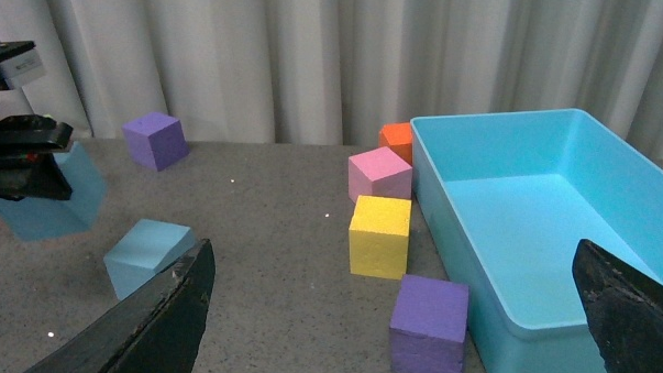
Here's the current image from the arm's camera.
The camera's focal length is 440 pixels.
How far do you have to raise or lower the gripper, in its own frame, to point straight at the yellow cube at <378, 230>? Down by 208 millimetres
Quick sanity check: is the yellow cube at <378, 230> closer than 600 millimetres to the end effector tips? Yes
